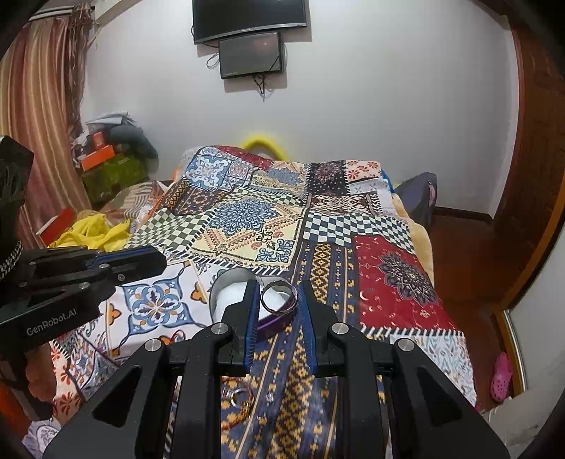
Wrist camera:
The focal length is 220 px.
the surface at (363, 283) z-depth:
26.3 cm
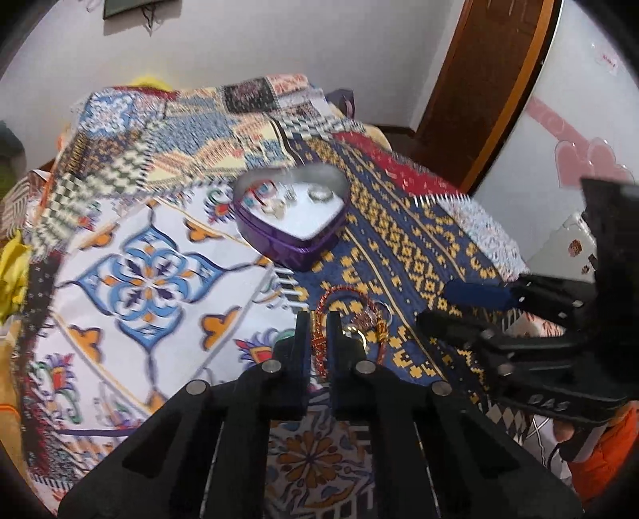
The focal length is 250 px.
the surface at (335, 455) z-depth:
10.0 cm
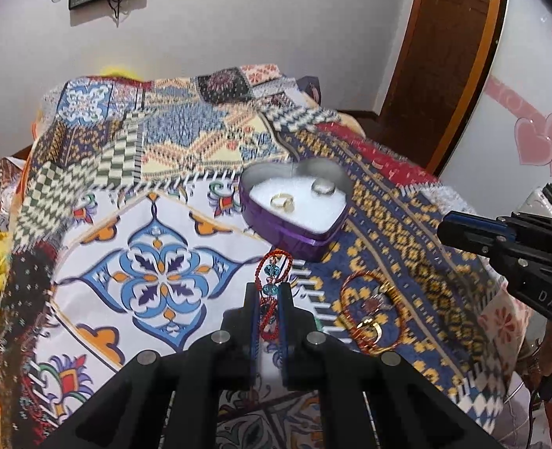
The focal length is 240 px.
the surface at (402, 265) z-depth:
18.6 cm
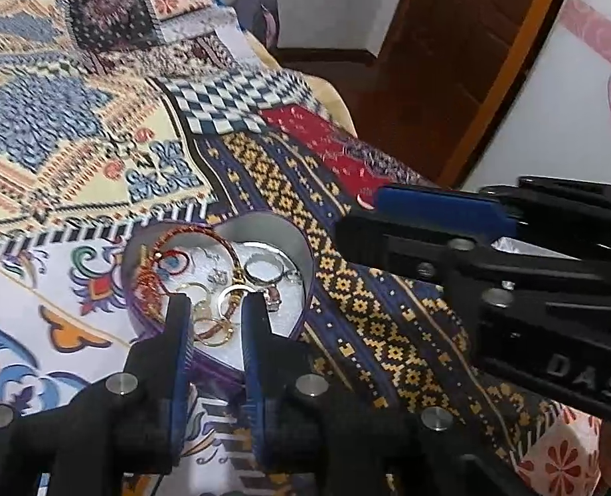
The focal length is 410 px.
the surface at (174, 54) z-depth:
55.5 cm
